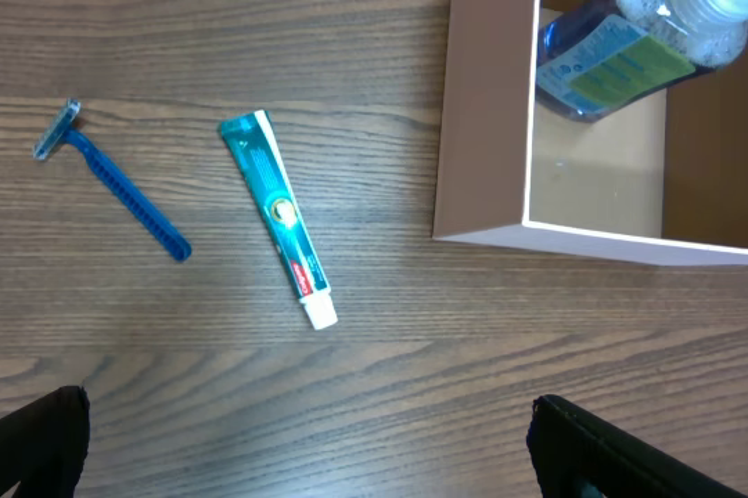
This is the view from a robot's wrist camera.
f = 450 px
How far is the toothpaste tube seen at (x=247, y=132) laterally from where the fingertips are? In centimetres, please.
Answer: left by 4.1 centimetres
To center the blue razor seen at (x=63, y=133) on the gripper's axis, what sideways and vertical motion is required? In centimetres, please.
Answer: left by 14.9 centimetres and up by 1.7 centimetres
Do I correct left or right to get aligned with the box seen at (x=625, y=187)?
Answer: right
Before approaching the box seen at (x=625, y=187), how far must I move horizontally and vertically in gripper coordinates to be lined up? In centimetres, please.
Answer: right by 23.7 centimetres and down by 3.3 centimetres
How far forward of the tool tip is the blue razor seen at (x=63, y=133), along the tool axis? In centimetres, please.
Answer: about 20.1 centimetres
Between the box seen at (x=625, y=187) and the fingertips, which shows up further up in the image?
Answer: the box seen at (x=625, y=187)
